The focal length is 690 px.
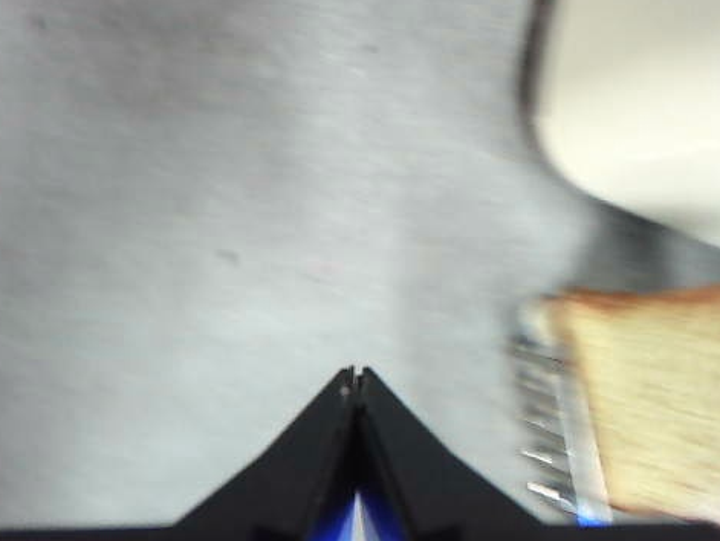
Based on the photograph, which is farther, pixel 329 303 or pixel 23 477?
pixel 329 303

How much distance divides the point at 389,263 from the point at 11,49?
0.184 meters

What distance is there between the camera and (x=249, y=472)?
0.092 m

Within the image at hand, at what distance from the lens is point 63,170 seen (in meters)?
0.281

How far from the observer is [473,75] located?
352mm

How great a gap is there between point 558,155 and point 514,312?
8.2 centimetres

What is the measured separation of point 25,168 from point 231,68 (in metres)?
0.096

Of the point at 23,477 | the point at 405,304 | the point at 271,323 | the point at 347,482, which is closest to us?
the point at 347,482

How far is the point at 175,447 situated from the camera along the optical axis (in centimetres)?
29.4

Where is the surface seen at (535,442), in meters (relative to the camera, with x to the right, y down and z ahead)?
(0.090, 0.088, 0.361)

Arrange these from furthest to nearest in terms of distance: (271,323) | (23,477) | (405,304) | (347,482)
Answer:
(405,304)
(271,323)
(23,477)
(347,482)

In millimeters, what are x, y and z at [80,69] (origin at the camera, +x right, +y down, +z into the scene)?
(-115, -83, 285)

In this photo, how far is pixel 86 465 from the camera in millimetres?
281

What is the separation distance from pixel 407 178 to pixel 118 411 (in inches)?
6.60

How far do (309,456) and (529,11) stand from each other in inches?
12.93

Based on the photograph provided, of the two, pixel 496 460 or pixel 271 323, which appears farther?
pixel 496 460

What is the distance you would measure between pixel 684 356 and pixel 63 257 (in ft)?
0.880

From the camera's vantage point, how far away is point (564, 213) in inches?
14.56

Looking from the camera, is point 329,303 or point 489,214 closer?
point 329,303

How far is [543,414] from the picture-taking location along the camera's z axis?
36.2 centimetres

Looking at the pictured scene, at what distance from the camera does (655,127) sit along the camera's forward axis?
11.24 inches

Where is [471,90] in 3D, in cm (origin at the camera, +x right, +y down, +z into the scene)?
(5.7, -9.2, 35.1)

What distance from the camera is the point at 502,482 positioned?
13.88 inches
